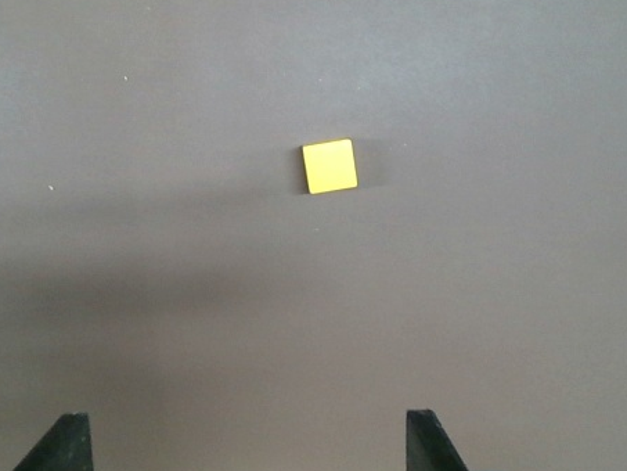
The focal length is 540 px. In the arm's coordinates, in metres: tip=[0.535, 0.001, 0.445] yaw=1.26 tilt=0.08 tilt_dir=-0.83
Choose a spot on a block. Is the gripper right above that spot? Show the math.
Block: at (328, 160)
Going straight down, the gripper lands at: (286, 205)
Gap right in the image ≈ 0.046 m
Gap up in the image ≈ 0.052 m
Image right, in the arm's axes = (cos(yaw), sin(yaw)) = (cos(1.26), sin(1.26)) = (0.306, 0.952)
Image up, in the arm's axes = (-sin(yaw), cos(yaw)) = (-0.952, 0.306)
Move = gap right · image right + gap up · image up = 0.046 · (0.306, 0.952) + 0.052 · (-0.952, 0.306) = (-0.035, 0.060) m
Target = tip + move = (0.535, 0.001) + (-0.035, 0.060) = (0.500, 0.061) m
Distance to move = √((-0.035)² + 0.060²) = 0.069 m
Lined up (within 0.02 m)? 0.069 ≥ 0.02, so no
